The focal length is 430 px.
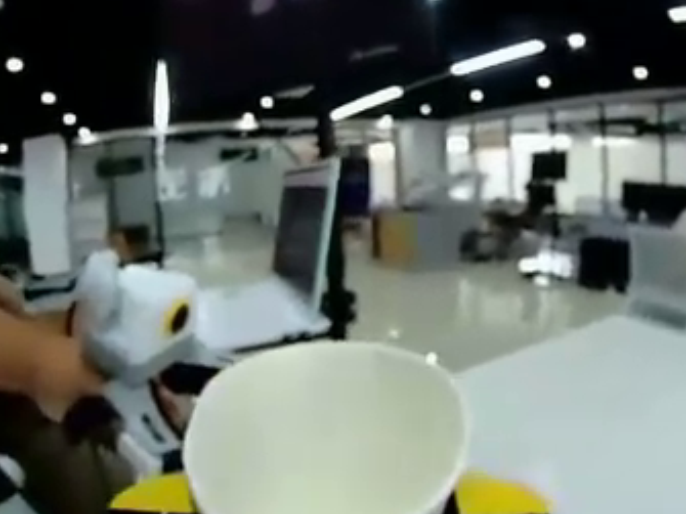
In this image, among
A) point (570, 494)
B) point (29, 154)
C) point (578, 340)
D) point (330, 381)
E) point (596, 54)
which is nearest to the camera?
point (330, 381)

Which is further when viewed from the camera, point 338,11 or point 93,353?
point 338,11

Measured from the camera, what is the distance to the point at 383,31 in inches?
20.19

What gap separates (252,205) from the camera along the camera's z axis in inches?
243.23

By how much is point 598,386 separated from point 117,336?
2.492ft

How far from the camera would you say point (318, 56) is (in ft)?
1.899

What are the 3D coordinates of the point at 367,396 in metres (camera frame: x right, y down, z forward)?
(0.007, 0.036, 0.108)

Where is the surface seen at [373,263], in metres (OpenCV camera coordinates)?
(0.411, 0.081, 5.790)

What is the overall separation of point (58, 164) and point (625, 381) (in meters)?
7.168

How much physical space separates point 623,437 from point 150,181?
21.817 feet

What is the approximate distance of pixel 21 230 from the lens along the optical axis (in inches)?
213.41

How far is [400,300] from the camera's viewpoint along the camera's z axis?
4251mm

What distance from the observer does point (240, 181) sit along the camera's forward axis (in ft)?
20.157

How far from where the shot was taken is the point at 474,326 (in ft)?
11.295

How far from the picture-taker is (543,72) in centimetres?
511.8

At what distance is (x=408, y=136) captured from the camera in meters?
5.862

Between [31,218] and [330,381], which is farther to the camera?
[31,218]

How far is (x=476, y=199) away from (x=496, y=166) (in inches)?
21.86

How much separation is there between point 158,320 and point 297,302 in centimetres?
40.5

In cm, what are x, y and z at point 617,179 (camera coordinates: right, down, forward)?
(363.4, -108.2, 486.9)

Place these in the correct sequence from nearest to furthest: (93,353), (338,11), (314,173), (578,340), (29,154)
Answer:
(93,353)
(338,11)
(314,173)
(578,340)
(29,154)

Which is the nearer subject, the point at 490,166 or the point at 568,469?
the point at 568,469

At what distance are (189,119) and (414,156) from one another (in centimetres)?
332.2
